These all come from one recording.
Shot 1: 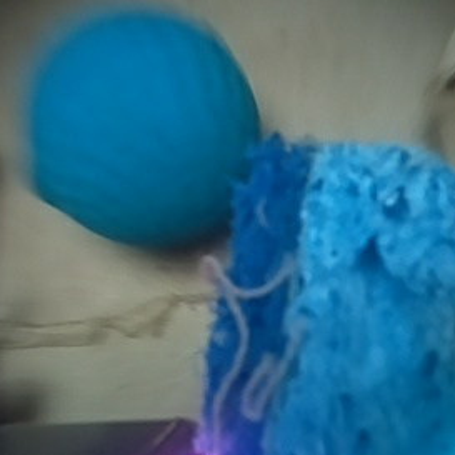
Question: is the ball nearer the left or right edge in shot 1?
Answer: left

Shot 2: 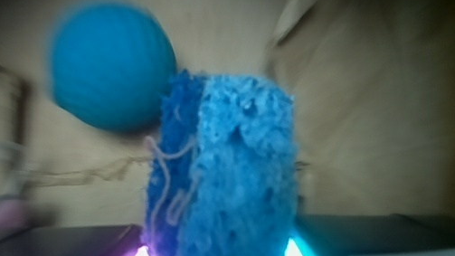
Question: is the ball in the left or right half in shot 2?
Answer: left

